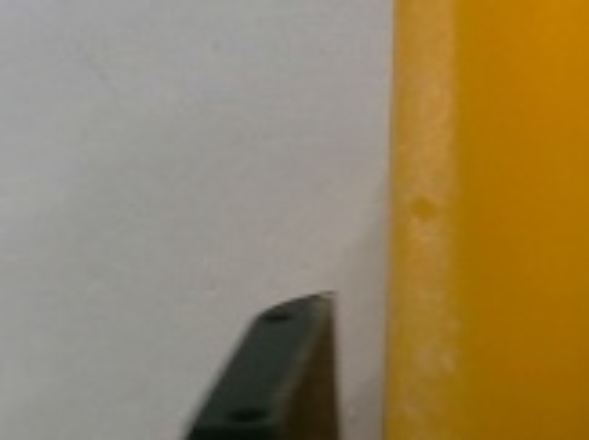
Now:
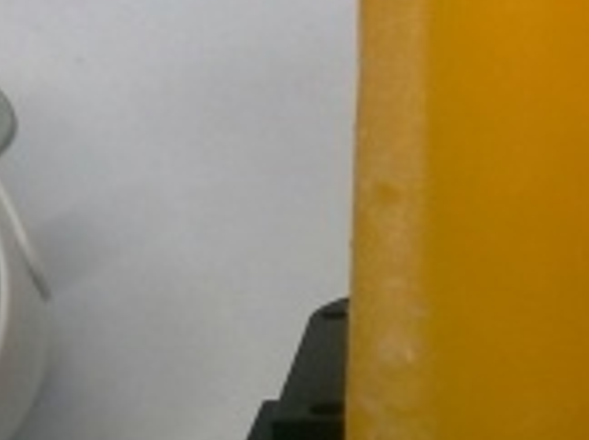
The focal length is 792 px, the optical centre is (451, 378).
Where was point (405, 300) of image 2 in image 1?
moved
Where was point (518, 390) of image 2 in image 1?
moved
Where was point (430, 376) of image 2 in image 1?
moved
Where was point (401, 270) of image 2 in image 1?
moved
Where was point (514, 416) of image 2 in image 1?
moved
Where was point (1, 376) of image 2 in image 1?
out of view
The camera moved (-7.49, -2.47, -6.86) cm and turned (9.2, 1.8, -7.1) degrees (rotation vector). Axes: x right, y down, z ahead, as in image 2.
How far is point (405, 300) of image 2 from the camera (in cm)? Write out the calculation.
In image 1: it moved, so can't triangulate
Depth by eye ≈ 7.5 cm
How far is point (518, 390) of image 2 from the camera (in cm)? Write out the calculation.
In image 1: it moved, so can't triangulate
Depth by eye ≈ 7.2 cm
